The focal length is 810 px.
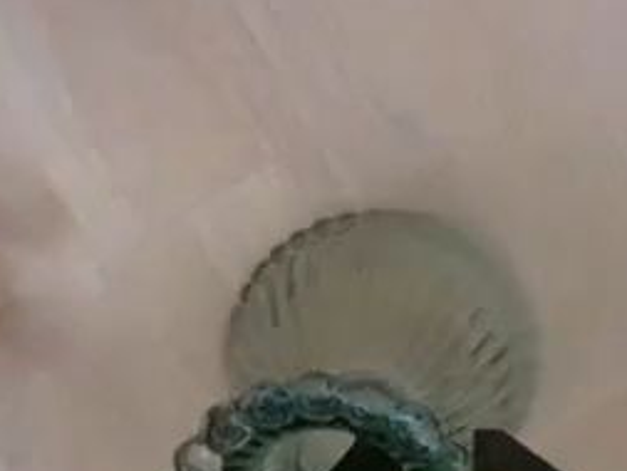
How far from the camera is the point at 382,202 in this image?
0.182m

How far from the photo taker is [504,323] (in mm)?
181

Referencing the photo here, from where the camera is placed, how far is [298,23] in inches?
7.16

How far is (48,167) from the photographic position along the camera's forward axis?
0.610ft

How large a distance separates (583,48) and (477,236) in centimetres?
4.7

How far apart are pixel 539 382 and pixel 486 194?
1.77 inches

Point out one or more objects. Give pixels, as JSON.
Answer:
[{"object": "olive-green holder", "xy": [355, 378]}]

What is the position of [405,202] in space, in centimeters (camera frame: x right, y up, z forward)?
(2.1, 0.7, 18.1)

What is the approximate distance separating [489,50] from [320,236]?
55 millimetres

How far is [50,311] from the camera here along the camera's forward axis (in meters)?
0.187

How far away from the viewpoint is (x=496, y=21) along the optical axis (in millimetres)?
179

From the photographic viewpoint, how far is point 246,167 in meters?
0.183

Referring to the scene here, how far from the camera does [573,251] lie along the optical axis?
18.0 centimetres

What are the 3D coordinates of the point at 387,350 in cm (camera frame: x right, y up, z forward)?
(1.7, -2.6, 18.1)

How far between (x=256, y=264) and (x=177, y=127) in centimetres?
3.5
